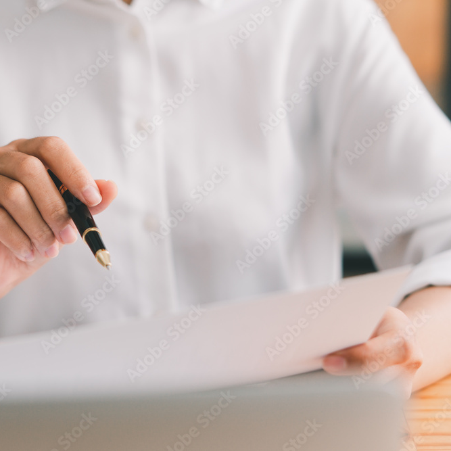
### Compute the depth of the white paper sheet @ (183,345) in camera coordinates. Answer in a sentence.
The white paper sheet @ (183,345) has a depth from the camera of 20.3 inches.

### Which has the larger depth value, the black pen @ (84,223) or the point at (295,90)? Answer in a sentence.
Ranking the black pen @ (84,223) and the point at (295,90) by depth, the farther comes out as the point at (295,90).

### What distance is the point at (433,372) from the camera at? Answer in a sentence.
The point at (433,372) lies at roughly 24.5 inches from the camera.

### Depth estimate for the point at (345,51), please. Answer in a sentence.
The distance from the camera to the point at (345,51) is 32.5 inches.

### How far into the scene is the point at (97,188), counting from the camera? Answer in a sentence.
Along the camera's viewing axis, the point at (97,188) is 23.6 inches out.

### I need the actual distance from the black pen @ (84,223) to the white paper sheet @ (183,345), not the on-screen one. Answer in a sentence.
The black pen @ (84,223) and the white paper sheet @ (183,345) sit about 4.5 inches from each other.

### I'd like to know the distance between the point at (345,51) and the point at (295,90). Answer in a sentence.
The 3D distance between the point at (345,51) and the point at (295,90) comes to 2.2 inches.

